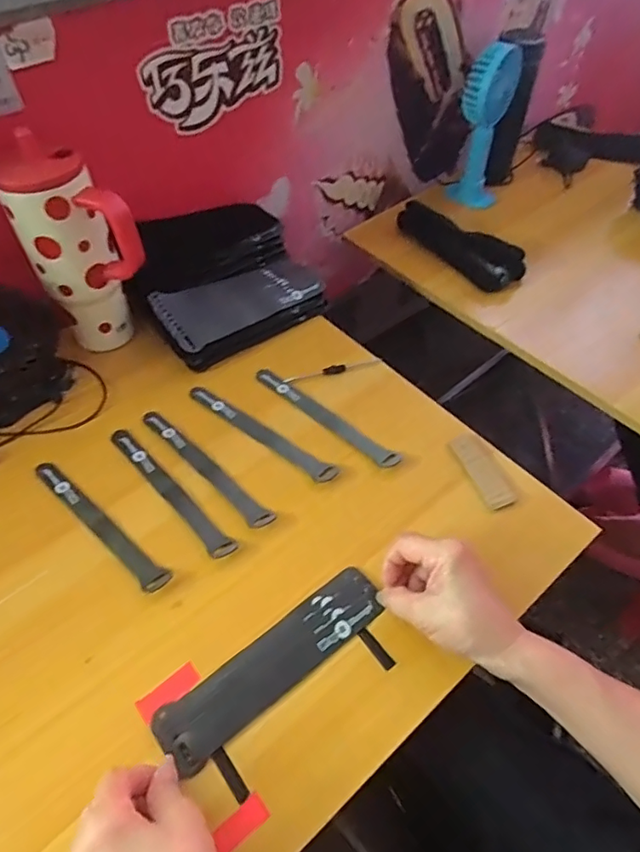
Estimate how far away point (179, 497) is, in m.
0.53
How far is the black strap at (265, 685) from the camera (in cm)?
43.3
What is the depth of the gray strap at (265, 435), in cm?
56.7
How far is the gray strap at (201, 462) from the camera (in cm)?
54.4
